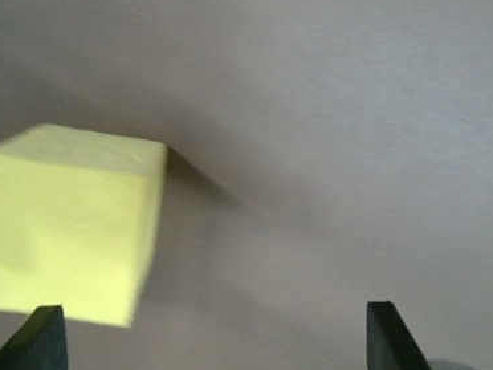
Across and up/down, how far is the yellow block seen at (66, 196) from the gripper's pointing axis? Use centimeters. Aligning the claw with the yellow block seen at (66, 196) in gripper coordinates takes 6 cm left and 3 cm up.
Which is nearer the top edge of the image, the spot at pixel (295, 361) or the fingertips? The fingertips are closer to the top edge than the spot at pixel (295, 361).
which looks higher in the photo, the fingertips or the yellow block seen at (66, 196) In the photo, the yellow block seen at (66, 196) appears higher than the fingertips.
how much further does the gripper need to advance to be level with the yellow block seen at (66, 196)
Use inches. The yellow block seen at (66, 196) is 1 in ahead.
